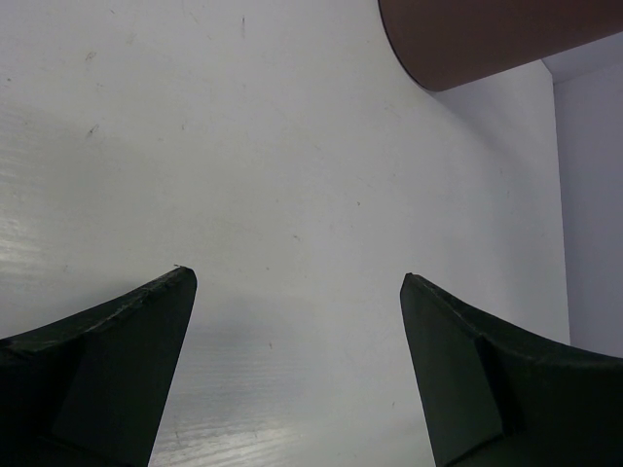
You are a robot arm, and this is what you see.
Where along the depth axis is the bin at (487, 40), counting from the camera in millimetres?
~341 mm
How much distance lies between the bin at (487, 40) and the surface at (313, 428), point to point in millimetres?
~358 mm
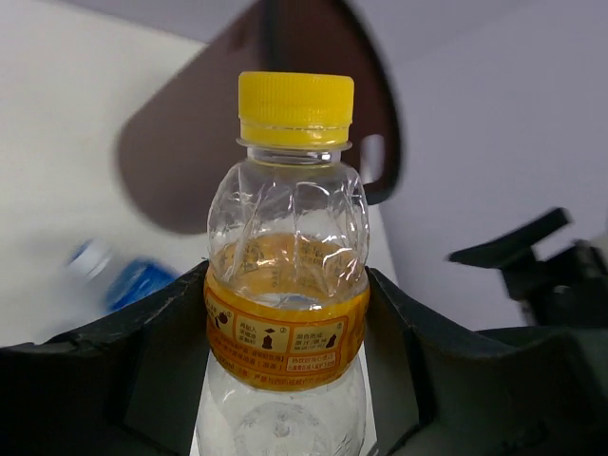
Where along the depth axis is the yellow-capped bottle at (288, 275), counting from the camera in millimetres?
~100 mm
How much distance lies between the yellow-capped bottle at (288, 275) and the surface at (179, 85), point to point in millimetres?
~268 mm
